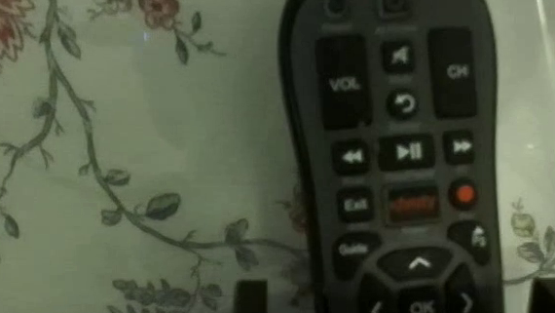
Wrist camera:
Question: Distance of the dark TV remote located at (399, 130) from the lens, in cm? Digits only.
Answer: 16.9

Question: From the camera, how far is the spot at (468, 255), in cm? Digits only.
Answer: 17.2

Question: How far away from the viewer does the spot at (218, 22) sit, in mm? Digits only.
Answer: 190

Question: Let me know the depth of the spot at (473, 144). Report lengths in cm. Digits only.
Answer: 17.1

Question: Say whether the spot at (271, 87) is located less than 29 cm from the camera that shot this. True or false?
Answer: True

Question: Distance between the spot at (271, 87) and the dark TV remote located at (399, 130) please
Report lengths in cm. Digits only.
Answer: 4.1

